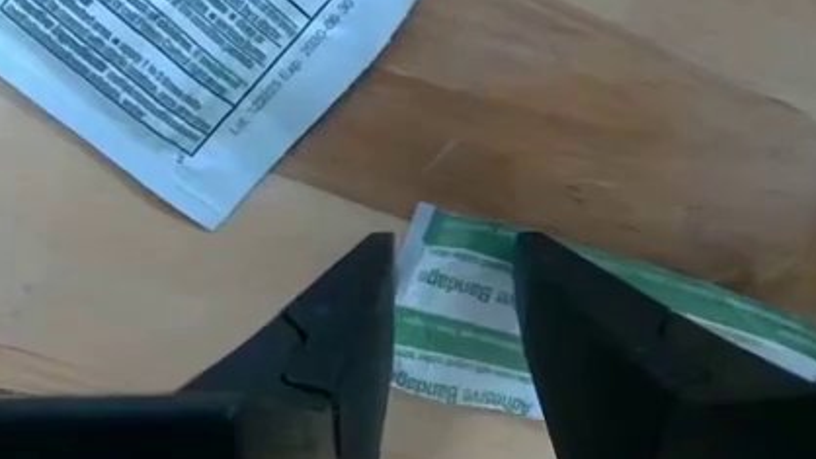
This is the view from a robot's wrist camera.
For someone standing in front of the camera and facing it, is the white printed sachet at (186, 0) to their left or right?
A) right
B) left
A) right
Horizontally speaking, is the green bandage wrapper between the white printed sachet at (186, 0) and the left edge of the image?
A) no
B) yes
A) no
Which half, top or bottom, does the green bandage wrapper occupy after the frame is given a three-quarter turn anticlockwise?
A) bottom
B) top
A) bottom
